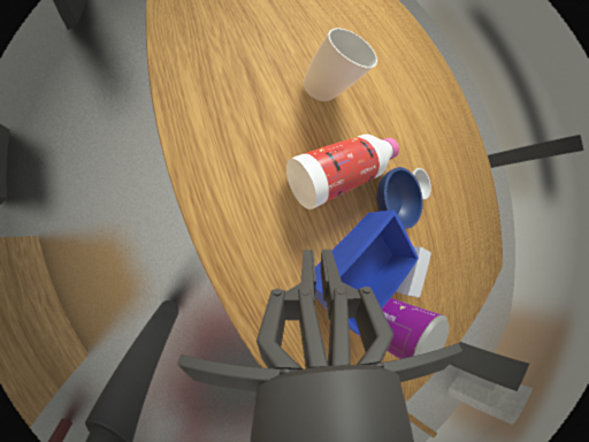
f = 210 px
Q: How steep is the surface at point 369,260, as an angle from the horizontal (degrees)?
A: roughly 0°
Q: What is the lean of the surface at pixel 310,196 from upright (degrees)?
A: roughly 1°
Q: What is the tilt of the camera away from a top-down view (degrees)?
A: roughly 20°
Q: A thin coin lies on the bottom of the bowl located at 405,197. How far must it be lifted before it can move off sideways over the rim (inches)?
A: roughly 1 in
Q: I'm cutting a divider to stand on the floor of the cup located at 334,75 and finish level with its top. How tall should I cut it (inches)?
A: roughly 4 in
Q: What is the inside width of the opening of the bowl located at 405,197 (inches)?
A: roughly 3 in
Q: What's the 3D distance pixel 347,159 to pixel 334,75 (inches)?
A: roughly 4 in
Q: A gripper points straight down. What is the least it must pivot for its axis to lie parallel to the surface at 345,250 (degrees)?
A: roughly 0°
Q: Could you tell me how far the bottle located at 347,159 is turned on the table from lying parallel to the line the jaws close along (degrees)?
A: roughly 26°
